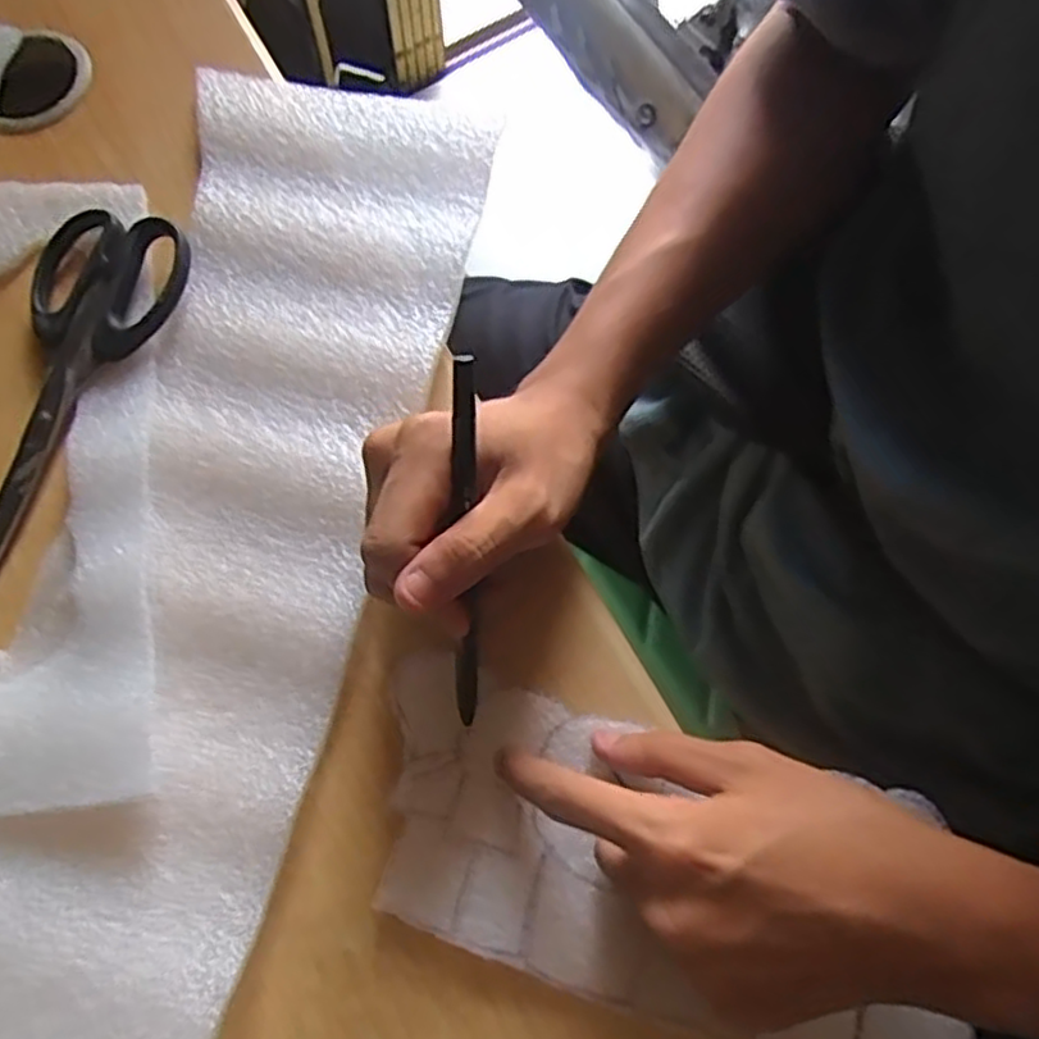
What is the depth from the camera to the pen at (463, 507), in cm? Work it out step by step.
Edges: (465, 351), (463, 726)
Physical size across the view ~ 13.4 cm
Size in pixels = sqrt((465 - 463)**2 + (726 - 351)**2) = 375 px
Focal length ~ 840 px
Distance = focal length * physical size / size in pixels = 840 * 13.4 / 375 = 30.0 cm
